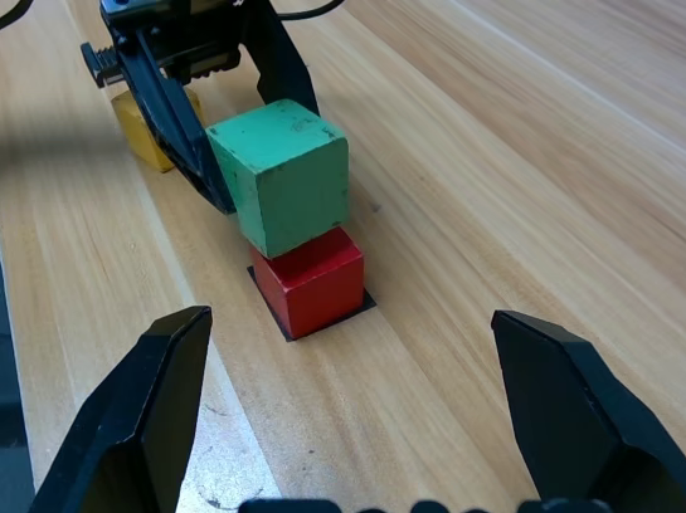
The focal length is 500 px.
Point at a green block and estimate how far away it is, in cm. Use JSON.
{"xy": [286, 156], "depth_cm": 17.4}
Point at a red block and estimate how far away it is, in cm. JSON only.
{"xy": [315, 279], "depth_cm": 21.3}
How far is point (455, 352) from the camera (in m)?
0.227
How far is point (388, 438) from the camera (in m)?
0.206
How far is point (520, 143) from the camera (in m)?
0.306
